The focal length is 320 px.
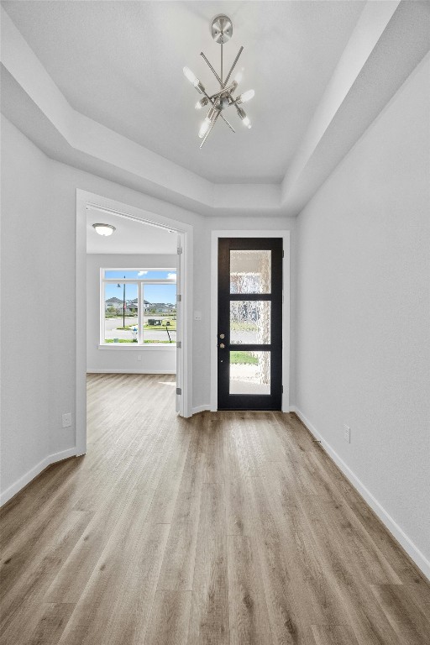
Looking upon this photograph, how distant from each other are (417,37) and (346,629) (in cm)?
262

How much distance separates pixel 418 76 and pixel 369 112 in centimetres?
42

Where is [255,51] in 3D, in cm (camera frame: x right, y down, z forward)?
(25, -164, 194)

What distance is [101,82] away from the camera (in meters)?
2.24

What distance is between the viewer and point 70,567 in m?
1.63

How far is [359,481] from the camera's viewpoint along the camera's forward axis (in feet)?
7.63

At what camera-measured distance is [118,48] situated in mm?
1940

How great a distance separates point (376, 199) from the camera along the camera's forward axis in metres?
2.12

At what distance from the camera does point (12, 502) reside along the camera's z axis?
2.21 m

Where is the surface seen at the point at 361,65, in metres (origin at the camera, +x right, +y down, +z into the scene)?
(0.78, -1.36, 1.70)

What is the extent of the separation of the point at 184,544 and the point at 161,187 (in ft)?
10.1

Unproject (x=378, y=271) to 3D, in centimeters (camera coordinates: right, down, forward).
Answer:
(106, -33, 208)

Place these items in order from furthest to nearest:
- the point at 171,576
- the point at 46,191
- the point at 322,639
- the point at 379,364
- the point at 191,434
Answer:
the point at 191,434 → the point at 46,191 → the point at 379,364 → the point at 171,576 → the point at 322,639

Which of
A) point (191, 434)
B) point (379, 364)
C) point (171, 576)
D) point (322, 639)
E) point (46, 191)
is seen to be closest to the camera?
point (322, 639)

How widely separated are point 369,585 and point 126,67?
3.24 m

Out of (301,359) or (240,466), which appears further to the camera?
(301,359)

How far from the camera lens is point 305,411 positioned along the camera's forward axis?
151 inches

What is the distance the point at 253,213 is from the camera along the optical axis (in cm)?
416

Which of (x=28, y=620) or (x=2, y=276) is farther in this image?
(x=2, y=276)

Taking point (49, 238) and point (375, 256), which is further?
point (49, 238)

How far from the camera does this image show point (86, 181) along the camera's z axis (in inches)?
118

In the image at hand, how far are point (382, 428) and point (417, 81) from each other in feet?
6.42

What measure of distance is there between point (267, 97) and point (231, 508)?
2.94 meters
